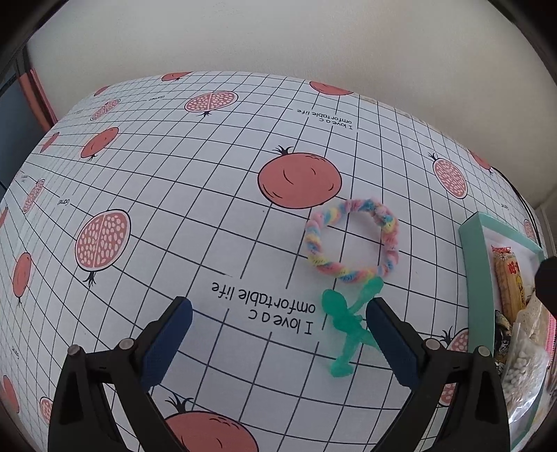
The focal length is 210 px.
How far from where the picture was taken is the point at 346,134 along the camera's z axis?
195 mm

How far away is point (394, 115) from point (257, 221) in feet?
0.827

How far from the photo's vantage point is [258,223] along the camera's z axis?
0.145m

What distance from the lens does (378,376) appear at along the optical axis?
10.3cm

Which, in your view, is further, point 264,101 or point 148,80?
point 148,80

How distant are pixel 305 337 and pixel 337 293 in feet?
0.109

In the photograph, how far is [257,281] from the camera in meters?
0.127

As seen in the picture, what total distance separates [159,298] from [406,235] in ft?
0.600

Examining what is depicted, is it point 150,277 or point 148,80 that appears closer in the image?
point 150,277

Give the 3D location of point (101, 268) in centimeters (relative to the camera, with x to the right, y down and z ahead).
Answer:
(-13.6, 2.2, 12.3)

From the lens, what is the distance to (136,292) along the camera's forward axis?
0.389ft

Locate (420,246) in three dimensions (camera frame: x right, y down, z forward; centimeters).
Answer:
(11.2, 0.5, 14.3)

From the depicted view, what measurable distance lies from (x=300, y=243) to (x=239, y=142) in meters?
0.113

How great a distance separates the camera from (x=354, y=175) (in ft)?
0.554

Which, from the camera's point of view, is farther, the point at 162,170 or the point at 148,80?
the point at 148,80

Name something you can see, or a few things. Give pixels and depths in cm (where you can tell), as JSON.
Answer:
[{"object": "tablecloth", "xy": [209, 167], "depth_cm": 16.6}, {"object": "pastel ring", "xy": [352, 240]}]

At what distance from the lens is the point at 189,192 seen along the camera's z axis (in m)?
0.154

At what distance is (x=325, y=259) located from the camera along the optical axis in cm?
13.4
